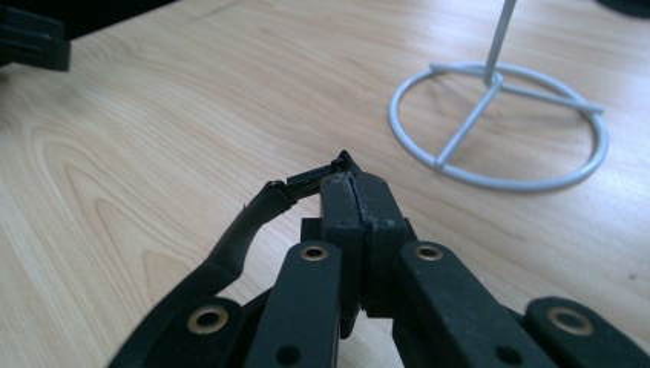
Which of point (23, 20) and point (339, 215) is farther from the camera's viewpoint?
point (23, 20)

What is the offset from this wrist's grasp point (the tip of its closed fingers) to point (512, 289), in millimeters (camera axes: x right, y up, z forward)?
(75, -41, 36)

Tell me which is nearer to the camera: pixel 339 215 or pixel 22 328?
pixel 339 215

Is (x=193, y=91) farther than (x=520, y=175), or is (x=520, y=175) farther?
(x=193, y=91)

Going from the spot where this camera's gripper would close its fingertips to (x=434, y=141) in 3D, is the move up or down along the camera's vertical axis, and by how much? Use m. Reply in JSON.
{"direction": "up", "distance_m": 0.034}

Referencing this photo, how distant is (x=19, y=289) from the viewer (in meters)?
0.164

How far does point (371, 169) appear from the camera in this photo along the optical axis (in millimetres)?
204

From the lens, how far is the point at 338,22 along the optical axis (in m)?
0.353

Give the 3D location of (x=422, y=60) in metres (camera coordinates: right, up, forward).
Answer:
(0.085, 0.106, 0.287)

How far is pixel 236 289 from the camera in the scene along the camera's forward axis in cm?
15.7

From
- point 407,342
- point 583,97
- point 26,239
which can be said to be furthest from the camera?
point 583,97

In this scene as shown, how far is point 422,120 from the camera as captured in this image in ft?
0.763

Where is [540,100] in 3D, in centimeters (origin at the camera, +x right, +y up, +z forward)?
(15.0, 5.8, 23.0)

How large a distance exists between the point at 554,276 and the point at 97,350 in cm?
20.4

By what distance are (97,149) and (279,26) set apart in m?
0.219

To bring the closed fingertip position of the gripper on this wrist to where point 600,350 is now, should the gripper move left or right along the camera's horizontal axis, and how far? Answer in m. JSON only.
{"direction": "right", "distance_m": 0.032}

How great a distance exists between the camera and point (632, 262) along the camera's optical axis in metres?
0.153

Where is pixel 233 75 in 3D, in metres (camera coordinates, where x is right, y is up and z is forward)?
(-0.079, 0.094, 0.292)

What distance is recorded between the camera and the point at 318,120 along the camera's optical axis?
0.789ft

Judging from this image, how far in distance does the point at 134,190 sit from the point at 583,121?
0.293 metres

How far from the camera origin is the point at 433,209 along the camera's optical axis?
0.180 metres

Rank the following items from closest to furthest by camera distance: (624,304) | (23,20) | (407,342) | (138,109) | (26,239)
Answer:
(407,342) < (624,304) < (26,239) < (138,109) < (23,20)

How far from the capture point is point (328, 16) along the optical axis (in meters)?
0.367

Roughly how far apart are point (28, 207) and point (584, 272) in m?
0.305

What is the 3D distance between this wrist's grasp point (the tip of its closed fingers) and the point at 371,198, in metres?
0.021

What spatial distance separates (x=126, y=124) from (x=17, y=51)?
84 mm

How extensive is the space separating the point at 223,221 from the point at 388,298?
12.6 centimetres
